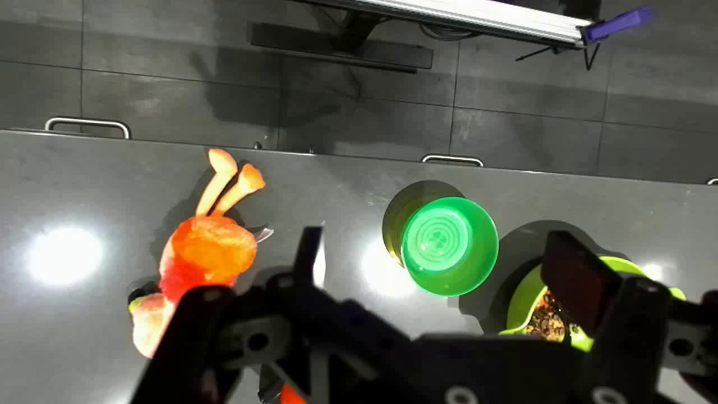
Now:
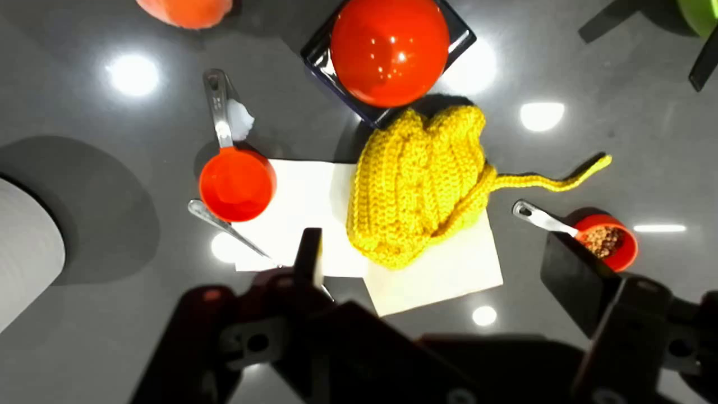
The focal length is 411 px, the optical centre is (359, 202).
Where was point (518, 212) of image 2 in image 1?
out of view
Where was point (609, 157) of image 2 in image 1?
out of view
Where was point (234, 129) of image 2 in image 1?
out of view
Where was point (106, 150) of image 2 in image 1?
out of view
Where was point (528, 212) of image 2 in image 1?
out of view
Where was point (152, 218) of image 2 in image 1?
out of view
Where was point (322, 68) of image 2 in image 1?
out of view
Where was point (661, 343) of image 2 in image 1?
on the gripper
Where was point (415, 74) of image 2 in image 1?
out of view
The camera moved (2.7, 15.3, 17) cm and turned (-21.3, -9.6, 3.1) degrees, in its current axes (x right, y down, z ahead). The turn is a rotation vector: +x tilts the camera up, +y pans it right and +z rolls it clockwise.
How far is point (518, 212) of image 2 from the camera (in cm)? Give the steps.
Same point in image 1: out of view, so can't triangulate
Depth by eye ~ 46.5 cm
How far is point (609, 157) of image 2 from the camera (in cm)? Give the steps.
Same point in image 1: out of view, so can't triangulate
Depth by eye ~ 43.6 cm
